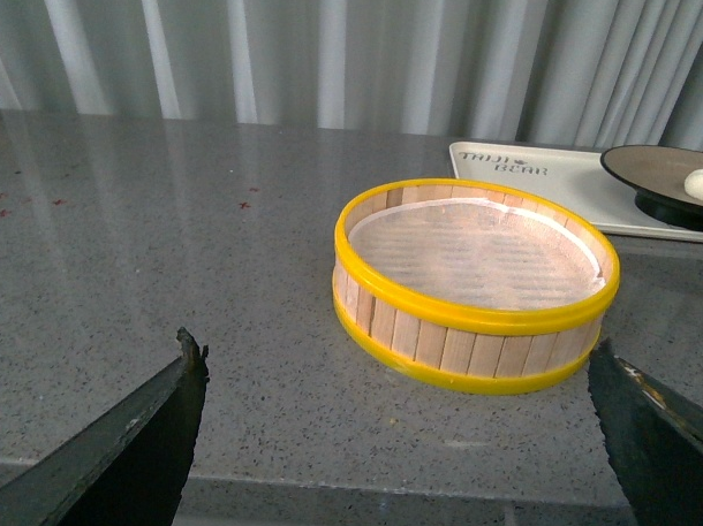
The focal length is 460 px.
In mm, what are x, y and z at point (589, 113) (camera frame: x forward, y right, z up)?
(763, 396, 249)

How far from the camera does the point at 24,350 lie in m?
0.316

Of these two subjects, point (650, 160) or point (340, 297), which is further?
point (650, 160)

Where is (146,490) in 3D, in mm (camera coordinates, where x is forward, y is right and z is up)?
(75, -34, -38)

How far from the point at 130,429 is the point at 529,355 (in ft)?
0.856

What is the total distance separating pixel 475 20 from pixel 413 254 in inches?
20.03

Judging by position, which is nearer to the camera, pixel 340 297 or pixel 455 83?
pixel 340 297

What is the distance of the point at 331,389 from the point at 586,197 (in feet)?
1.561

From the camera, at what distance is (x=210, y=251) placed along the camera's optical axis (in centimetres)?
43.8

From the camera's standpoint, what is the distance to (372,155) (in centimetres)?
70.2

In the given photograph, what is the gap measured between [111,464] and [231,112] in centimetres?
82.8

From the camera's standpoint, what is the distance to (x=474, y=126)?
801 millimetres

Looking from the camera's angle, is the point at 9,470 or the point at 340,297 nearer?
the point at 9,470

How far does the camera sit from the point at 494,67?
738 mm

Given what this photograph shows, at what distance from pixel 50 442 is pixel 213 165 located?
17.58 inches

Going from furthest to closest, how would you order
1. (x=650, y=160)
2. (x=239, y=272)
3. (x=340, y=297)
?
(x=650, y=160) > (x=239, y=272) > (x=340, y=297)

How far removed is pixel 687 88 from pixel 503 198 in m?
0.569

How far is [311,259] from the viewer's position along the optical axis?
434mm

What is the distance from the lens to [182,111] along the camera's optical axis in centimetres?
80.0

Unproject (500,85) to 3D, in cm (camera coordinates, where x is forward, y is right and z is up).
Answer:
(74.4, 24.1, 28.7)

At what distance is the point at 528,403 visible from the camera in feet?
0.971

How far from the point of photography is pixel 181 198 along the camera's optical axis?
0.537 metres

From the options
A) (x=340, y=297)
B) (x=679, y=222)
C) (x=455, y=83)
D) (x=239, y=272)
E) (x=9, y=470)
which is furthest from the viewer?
(x=455, y=83)
